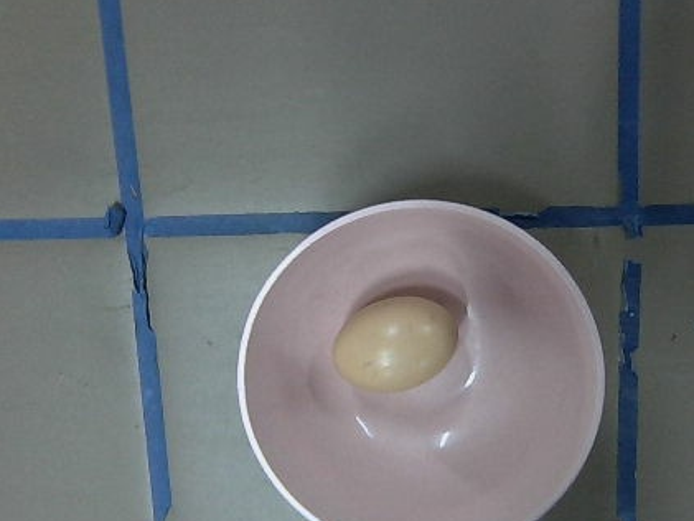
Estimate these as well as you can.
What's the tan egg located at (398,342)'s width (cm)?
roughly 5.5cm
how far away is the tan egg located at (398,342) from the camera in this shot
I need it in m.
That's 0.341m.
